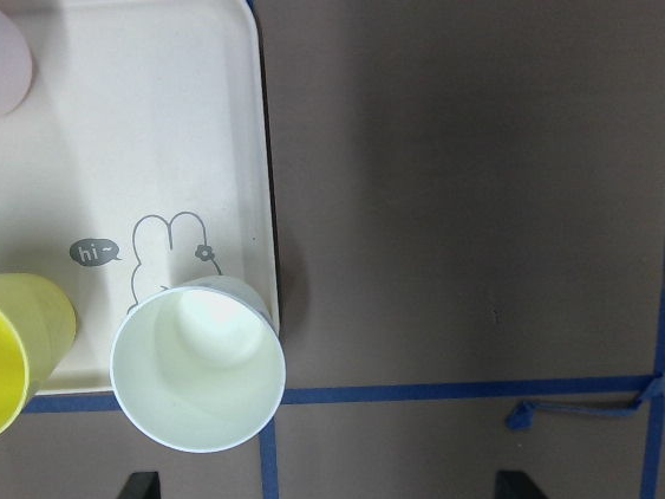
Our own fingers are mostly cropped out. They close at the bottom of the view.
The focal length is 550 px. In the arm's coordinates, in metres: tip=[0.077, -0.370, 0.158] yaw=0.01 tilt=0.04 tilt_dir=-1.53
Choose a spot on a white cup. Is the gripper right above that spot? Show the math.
White cup: pixel (199, 373)
Going straight down, the gripper lands at: (312, 338)
Gap right in the picture ≈ -0.065 m
Gap up in the picture ≈ -0.014 m
Picture right, in the arm's axes = (cos(yaw), sin(yaw)) = (cos(0.01), sin(0.01)) = (1.000, 0.010)
Picture up, in the arm's axes = (-sin(yaw), cos(yaw)) = (-0.010, 1.000)
Move = gap right × picture right + gap up × picture up = -0.065 × (1.000, 0.010) + (-0.014) × (-0.010, 1.000) = (-0.065, -0.015) m
Goal = tip + move = (0.077, -0.370) + (-0.065, -0.015) = (0.012, -0.385) m
Length of the move = √((-0.065)² + (-0.015)²) = 0.067 m
Lined up (within 0.02 m)? 0.067 ≥ 0.02, so no
